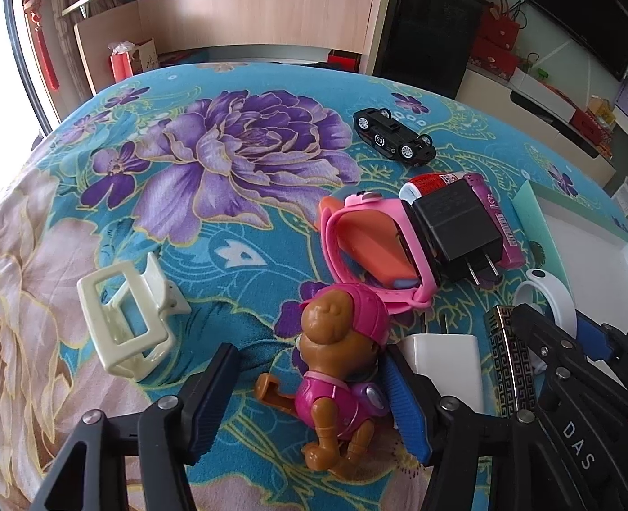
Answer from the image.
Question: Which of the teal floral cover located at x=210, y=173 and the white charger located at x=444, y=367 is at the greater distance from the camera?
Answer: The teal floral cover sits farther back.

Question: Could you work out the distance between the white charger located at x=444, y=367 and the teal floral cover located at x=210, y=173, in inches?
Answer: ~7.4 inches

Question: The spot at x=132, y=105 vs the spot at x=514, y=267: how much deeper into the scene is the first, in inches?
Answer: 4.1 inches farther.

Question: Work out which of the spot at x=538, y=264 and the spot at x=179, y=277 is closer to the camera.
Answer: That's the spot at x=179, y=277.

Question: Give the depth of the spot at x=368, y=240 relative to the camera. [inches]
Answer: 5.6 inches, roughly.

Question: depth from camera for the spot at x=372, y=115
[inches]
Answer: 8.2 inches or so.

